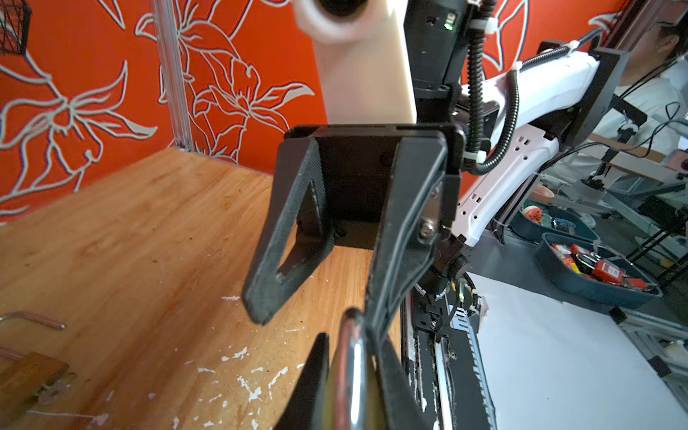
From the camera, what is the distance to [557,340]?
480 mm

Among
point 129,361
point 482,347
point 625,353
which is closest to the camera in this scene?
point 129,361

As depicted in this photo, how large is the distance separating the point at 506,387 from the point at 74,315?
64.9 cm

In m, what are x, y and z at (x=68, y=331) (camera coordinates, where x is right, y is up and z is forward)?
(-0.373, -0.155, 0.320)

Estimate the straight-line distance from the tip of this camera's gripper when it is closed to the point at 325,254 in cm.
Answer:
5.8

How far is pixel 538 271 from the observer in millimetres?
642

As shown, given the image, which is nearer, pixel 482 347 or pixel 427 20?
pixel 427 20

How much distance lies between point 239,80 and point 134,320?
58.2 cm

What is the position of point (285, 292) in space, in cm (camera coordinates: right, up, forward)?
(-2.7, -3.3, 10.0)

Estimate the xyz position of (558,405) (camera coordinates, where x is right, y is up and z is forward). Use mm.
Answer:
(331, -296, 383)

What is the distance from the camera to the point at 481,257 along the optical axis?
63.4 cm

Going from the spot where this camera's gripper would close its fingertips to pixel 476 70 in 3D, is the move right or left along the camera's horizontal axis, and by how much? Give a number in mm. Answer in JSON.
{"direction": "right", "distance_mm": 94}

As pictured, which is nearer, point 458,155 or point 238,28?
point 458,155

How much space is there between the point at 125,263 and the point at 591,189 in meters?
1.562

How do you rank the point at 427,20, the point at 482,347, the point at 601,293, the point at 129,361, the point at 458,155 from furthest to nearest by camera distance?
the point at 601,293, the point at 482,347, the point at 129,361, the point at 427,20, the point at 458,155

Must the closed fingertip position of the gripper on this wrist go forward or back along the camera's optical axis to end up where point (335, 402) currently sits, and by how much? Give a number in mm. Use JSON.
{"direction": "back", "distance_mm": 31}

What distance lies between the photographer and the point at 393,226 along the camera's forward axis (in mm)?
86

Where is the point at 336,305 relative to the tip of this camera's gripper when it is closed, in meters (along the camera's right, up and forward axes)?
(-0.023, -0.115, 0.341)

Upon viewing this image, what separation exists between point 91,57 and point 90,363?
0.555 meters

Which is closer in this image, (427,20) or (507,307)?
(427,20)

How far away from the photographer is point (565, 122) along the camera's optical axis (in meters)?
0.330

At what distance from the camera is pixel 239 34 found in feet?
2.022

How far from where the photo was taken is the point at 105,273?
388 mm

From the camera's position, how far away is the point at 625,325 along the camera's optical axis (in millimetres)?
549

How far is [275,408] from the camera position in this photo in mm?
304

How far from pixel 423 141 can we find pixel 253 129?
0.739 metres

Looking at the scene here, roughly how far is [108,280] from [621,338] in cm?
99.4
